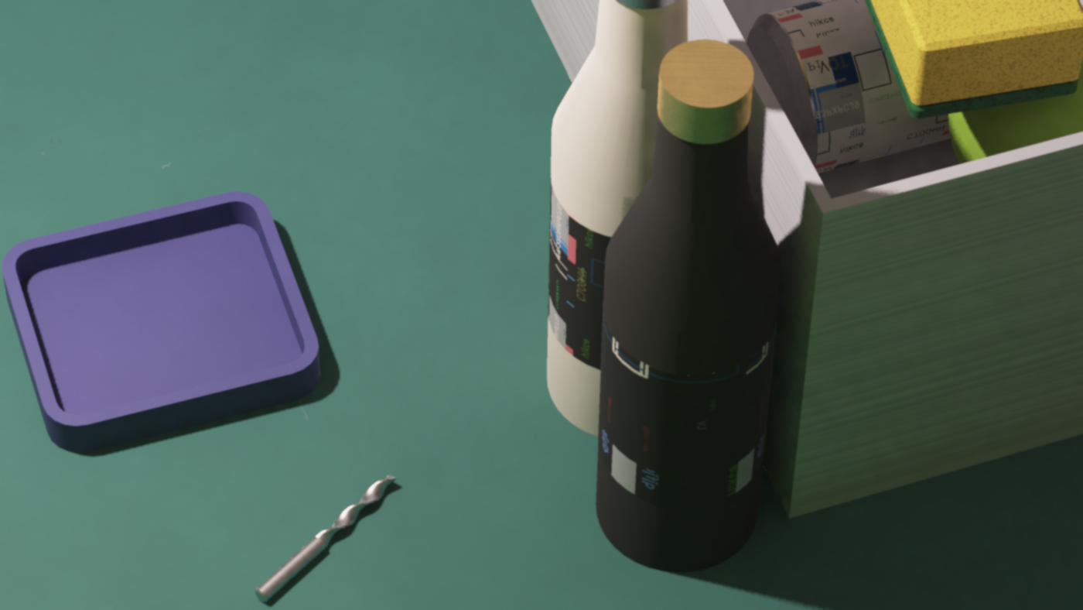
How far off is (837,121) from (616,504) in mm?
190

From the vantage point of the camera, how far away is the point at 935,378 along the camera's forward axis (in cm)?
124.1

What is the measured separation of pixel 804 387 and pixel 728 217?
0.344ft

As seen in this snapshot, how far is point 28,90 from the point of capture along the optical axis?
141.0 centimetres

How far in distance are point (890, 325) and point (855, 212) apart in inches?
2.73

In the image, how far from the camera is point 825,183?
1379mm

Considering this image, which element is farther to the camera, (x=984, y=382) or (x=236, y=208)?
(x=236, y=208)

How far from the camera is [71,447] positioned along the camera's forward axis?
1.29 meters

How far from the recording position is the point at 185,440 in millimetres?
1297

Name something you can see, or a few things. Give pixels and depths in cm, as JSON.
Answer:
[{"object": "tray", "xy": [160, 321], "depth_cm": 132.9}]

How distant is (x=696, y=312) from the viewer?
1150 mm

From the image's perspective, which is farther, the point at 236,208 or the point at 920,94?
the point at 236,208

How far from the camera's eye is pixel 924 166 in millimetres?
1385

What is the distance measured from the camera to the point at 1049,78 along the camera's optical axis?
125.5 cm

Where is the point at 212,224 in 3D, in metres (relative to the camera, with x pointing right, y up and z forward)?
(-0.129, 0.032, 1.357)

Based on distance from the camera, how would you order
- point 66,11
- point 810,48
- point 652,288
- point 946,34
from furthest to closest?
1. point 66,11
2. point 810,48
3. point 946,34
4. point 652,288

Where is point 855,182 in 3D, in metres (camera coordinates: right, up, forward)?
(0.125, 0.049, 1.379)

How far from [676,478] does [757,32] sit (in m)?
0.22
